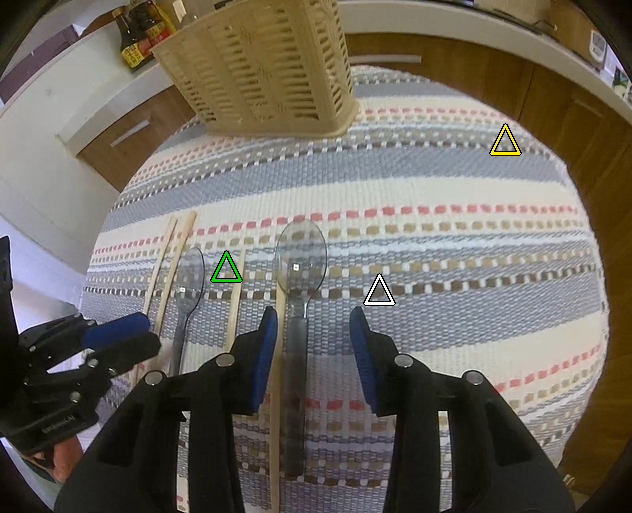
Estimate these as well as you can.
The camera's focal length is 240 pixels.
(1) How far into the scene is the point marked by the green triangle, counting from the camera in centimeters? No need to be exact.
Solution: 18 cm
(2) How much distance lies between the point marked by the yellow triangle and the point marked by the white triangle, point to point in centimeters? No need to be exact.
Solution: 20 cm
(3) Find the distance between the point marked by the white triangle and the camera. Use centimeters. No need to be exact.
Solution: 14 cm
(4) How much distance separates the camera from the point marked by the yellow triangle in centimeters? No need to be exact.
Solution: 17 cm
